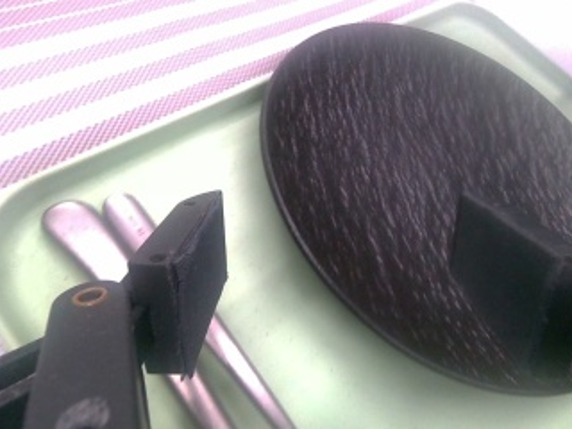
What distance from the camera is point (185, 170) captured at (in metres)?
0.17

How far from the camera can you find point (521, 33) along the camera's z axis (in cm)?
33.3

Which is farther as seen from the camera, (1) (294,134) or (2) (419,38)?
(2) (419,38)

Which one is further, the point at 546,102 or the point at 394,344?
the point at 546,102

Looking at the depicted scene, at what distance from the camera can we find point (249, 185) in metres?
0.17

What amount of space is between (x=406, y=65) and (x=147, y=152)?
159 millimetres

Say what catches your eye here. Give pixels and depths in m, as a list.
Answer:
- plate (447, 188): 0.197 m

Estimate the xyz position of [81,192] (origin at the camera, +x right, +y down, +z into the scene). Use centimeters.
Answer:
(-7.9, -0.9, 15.2)

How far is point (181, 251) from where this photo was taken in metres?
0.08

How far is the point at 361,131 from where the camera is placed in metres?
0.20

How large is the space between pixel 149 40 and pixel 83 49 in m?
0.03

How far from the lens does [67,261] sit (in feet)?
0.46

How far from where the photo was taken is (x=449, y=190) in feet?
0.64

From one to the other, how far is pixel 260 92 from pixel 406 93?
0.09 m

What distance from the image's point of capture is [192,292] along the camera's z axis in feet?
0.26

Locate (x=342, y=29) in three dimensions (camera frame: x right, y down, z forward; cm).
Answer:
(3.2, -10.6, 21.9)

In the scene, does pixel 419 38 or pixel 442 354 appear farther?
pixel 419 38

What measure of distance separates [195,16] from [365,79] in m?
0.10
